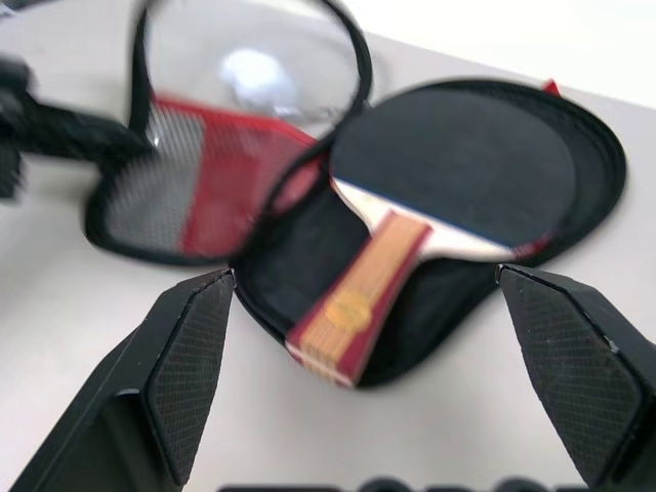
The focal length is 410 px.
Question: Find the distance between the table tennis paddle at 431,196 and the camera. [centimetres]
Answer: 23.9 cm

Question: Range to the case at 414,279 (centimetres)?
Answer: 21.0 cm

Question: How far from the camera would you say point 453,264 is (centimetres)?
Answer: 21.4 cm

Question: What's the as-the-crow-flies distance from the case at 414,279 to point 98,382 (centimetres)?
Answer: 17.0 cm

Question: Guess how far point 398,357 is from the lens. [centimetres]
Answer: 18.6 cm

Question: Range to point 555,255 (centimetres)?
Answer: 21.8 cm

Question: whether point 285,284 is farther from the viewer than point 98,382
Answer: yes

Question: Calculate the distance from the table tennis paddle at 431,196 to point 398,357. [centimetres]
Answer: 10.1 cm

